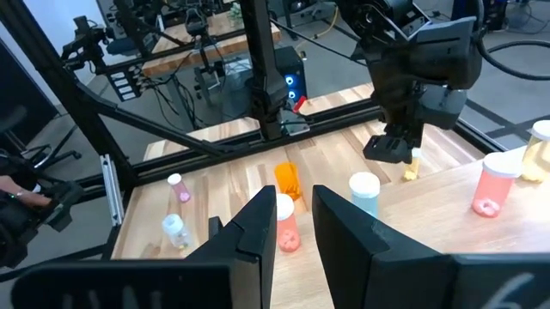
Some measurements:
Let's figure out how wide the white cap near [363, 180] is. (in cm) Digits only.
Answer: 3
For the pink bottle near [501, 172] and the yellow bottle near [537, 151], whose distance to the camera is larger?
Answer: yellow bottle
Distance of the white cap near [363, 180] from the lens? (in cm) Digits only.
Answer: 25
